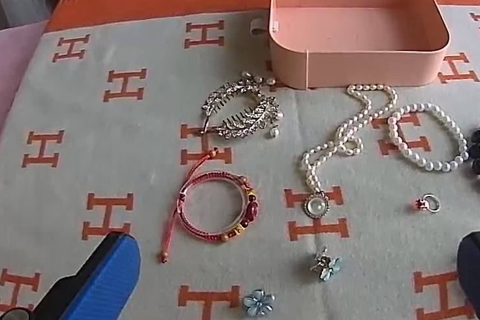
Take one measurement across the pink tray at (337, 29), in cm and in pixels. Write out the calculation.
True size: about 19.2 cm
Edge pixels: (270, 31), (448, 31)
Size in the image = 448 - 270 = 178 px
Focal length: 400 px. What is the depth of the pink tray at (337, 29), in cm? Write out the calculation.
Distance = focal length * true size / size in the image = 400 * 19.2 / 178 = 43.1 cm
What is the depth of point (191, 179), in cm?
32.4
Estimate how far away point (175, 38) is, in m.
0.440
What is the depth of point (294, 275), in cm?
28.0
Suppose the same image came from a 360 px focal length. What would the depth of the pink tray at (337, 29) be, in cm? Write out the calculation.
Distance = focal length * true size / size in the image = 360 * 19.2 / 178 = 38.8 cm
